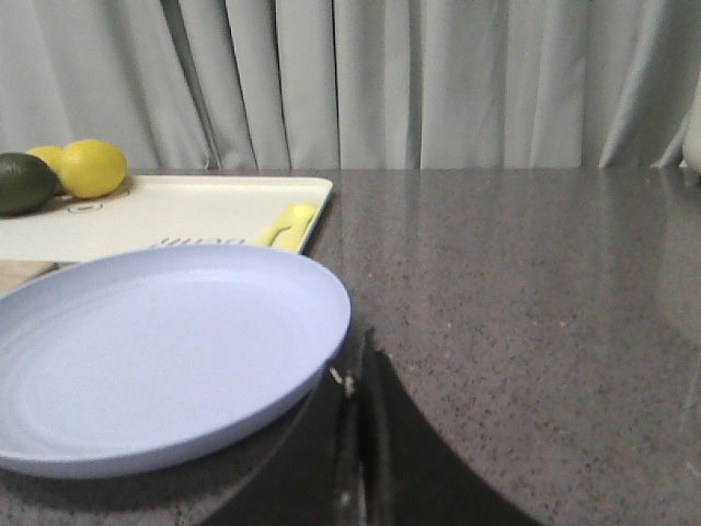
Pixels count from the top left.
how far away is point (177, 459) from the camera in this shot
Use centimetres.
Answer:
roughly 22.4 centimetres
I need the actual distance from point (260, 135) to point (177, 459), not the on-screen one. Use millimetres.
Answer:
roughly 600 millimetres
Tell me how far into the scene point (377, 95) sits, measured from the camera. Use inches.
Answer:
roughly 28.9 inches
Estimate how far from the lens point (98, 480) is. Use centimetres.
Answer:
roughly 24.3 centimetres
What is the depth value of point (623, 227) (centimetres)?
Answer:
roughly 51.1 centimetres
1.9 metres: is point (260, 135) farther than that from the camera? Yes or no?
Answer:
no
